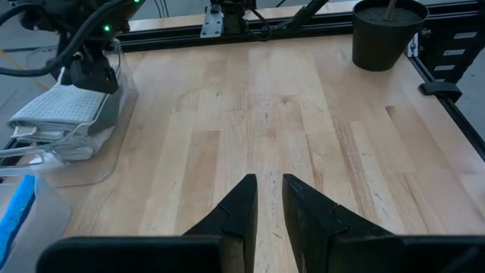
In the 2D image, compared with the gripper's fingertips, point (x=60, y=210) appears lower.
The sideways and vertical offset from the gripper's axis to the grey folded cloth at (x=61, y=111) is 27.2 centimeters to the left and 2.5 centimeters down.
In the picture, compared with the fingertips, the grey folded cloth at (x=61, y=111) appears higher.
